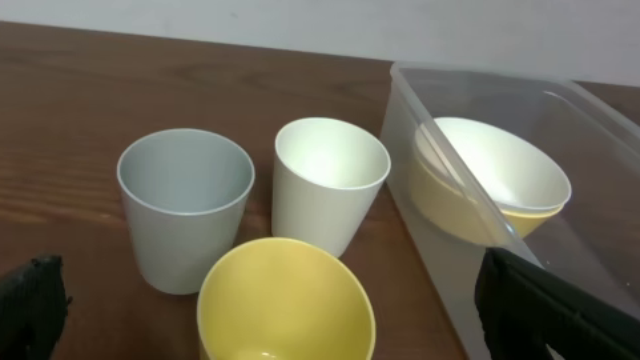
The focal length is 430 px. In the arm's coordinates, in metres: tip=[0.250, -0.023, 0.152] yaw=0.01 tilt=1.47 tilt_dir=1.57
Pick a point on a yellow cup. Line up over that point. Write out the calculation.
Yellow cup: at (284, 307)
Going straight down, the gripper lands: below the picture
Error right in the picture ≈ 0.032 m
Error up in the picture ≈ 0.078 m
Picture right, in the arm's axes = (cos(yaw), sin(yaw)) = (cos(0.01), sin(0.01)) = (1.000, 0.010)
Picture up, in the arm's axes = (-sin(yaw), cos(yaw)) = (-0.010, 1.000)
Move = error right × picture right + error up × picture up = 0.032 × (1.000, 0.010) + 0.078 × (-0.010, 1.000) = (0.031, 0.078) m
New position = tip + move = (0.250, -0.023) + (0.031, 0.078) = (0.281, 0.055) m
Length of the move = √(0.031² + 0.078²) = 0.084 m
Lined up before moving (within 0.02 m)? 0.084 ≥ 0.02, so no
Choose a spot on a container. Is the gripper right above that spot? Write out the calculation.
Container: at (610, 244)
Going straight down, the gripper lands: below the picture
Error right in the picture ≈ 0.306 m
Error up in the picture ≈ 0.178 m
Picture right, in the arm's axes = (cos(yaw), sin(yaw)) = (cos(0.01), sin(0.01)) = (1.000, 0.010)
Picture up, in the arm's axes = (-sin(yaw), cos(yaw)) = (-0.010, 1.000)
Move = error right × picture right + error up × picture up = 0.306 × (1.000, 0.010) + 0.178 × (-0.010, 1.000) = (0.304, 0.181) m
New position = tip + move = (0.250, -0.023) + (0.304, 0.181) = (0.554, 0.158) m
Length of the move = √(0.304² + 0.181²) = 0.354 m
Lined up (within 0.02 m)? 0.354 ≥ 0.02, so no
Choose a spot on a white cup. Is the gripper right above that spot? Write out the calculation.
White cup: at (331, 162)
Going straight down, the gripper lands: below the picture
Error right in the picture ≈ 0.069 m
Error up in the picture ≈ 0.194 m
Picture right, in the arm's axes = (cos(yaw), sin(yaw)) = (cos(0.01), sin(0.01)) = (1.000, 0.010)
Picture up, in the arm's axes = (-sin(yaw), cos(yaw)) = (-0.010, 1.000)
Move = error right × picture right + error up × picture up = 0.069 × (1.000, 0.010) + 0.194 × (-0.010, 1.000) = (0.067, 0.195) m
New position = tip + move = (0.250, -0.023) + (0.067, 0.195) = (0.317, 0.172) m
Length of the move = √(0.067² + 0.195²) = 0.206 m
Lined up (within 0.02 m)? 0.206 ≥ 0.02, so no
